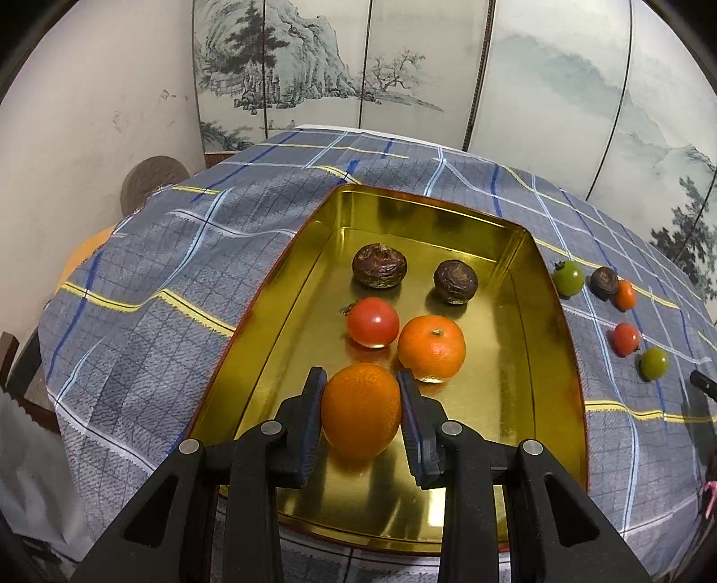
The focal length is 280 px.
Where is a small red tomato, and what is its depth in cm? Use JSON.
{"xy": [372, 320], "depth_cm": 15.7}
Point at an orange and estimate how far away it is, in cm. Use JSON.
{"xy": [362, 397], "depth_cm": 9.4}
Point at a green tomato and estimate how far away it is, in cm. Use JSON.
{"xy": [568, 278], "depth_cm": 20.8}
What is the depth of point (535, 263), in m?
0.185
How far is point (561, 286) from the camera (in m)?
0.215
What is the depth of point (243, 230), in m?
0.250
